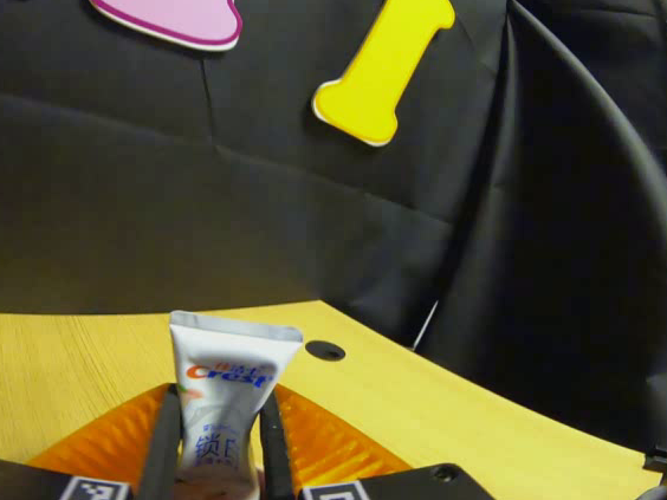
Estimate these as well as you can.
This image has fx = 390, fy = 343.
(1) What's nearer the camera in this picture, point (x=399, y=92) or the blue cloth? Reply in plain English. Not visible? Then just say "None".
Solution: None
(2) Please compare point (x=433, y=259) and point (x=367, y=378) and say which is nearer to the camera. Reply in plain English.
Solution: Point (x=367, y=378), I think.
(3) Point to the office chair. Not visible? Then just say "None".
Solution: None
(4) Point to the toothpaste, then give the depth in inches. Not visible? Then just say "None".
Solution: (x=221, y=430), 5 inches
